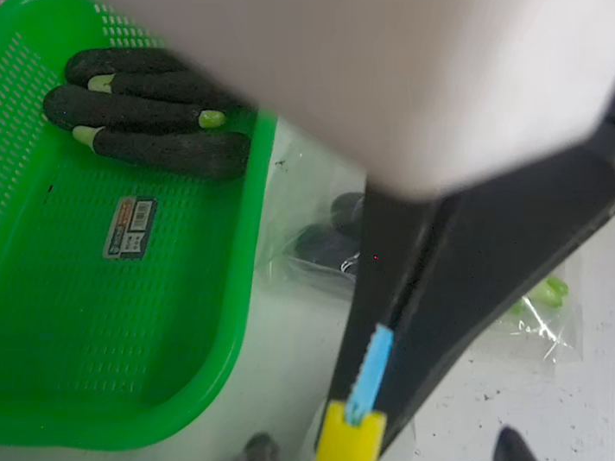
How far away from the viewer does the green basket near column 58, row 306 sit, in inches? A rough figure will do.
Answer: 20
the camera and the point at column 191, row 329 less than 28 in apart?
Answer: Yes.
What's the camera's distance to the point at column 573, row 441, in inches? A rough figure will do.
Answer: 16
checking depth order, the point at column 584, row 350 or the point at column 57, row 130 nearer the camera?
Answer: point at column 584, row 350
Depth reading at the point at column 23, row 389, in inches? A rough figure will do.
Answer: 19
